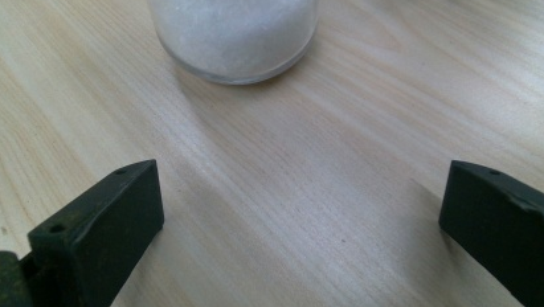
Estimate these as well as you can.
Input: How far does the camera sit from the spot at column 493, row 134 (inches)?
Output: 6.6 in
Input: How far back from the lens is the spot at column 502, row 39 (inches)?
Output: 7.8 in
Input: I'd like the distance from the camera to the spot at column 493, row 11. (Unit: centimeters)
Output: 21.0 cm
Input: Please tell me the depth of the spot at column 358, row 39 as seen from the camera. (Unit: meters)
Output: 0.201 m
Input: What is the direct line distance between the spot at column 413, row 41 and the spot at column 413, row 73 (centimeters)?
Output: 2.9 cm
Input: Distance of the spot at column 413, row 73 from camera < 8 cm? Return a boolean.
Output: false
